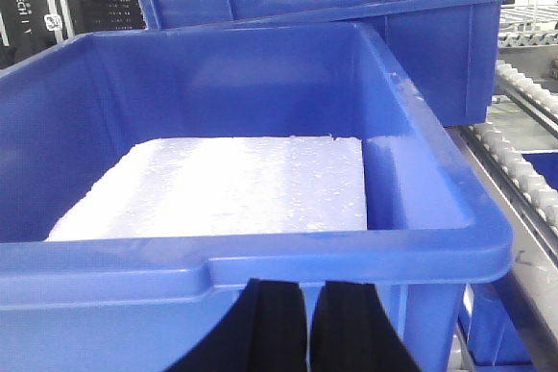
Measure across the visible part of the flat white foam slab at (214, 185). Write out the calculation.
Real size ≈ 23.6 cm
Edge pixels: (89, 190), (364, 180)
Size in pixels = √((364 − 89)² + (190 − 180)²) = 275 px
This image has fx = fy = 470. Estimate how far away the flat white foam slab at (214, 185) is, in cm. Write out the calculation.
Distance = focal length × real size ÷ size in pixels = 470 × 23.6 ÷ 275 = 40.3 cm
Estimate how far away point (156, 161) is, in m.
0.465
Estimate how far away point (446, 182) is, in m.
0.208
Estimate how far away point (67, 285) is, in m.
0.159
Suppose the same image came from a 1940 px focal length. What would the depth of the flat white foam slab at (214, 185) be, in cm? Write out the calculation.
Distance = focal length × real size ÷ size in pixels = 1940 × 23.6 ÷ 275 = 166.5 cm
